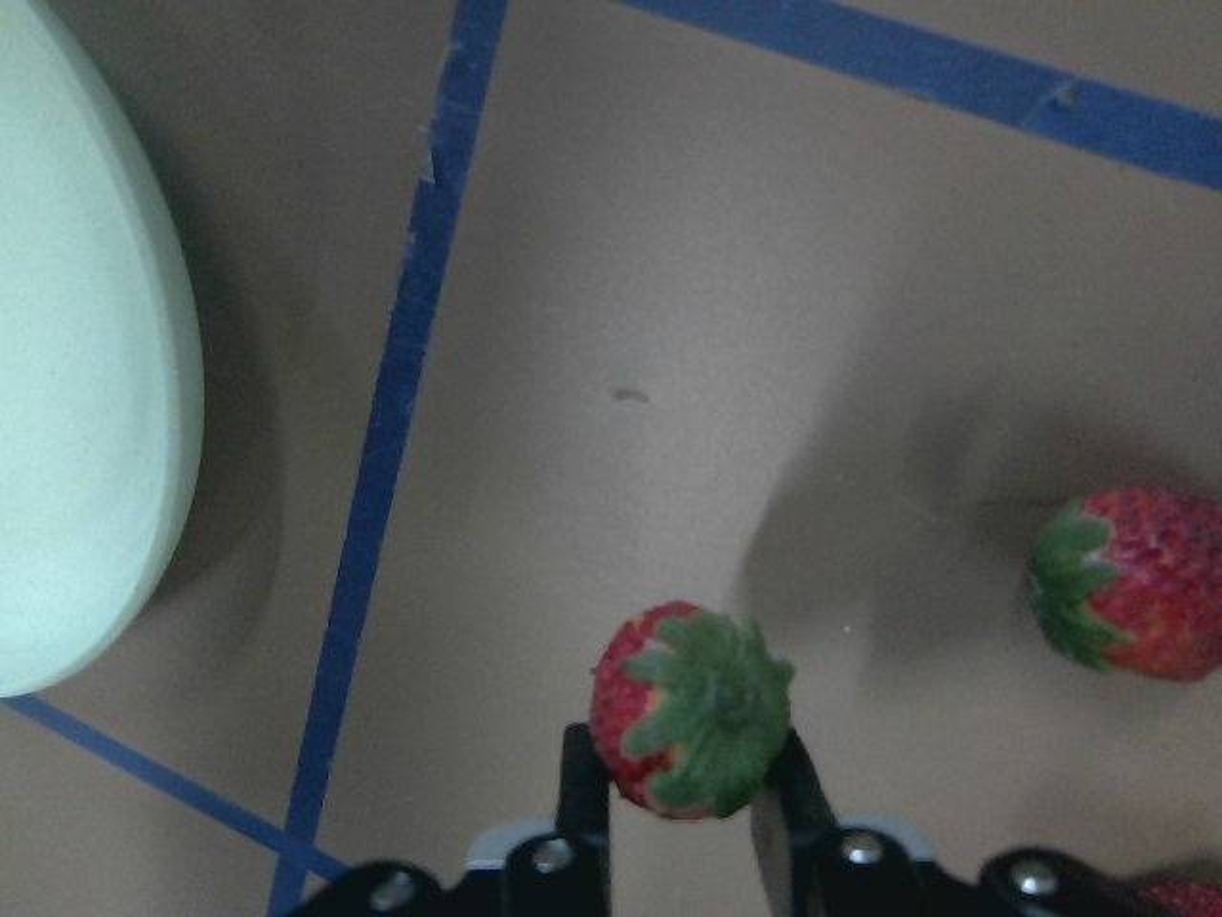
range to the plate = 202 mm
the strawberry at [690, 707] camera range = 134 mm
width of the strawberry at [690, 707] in scene = 31 mm
distance between the strawberry at [690, 707] and the plate at [100, 333] = 160 mm
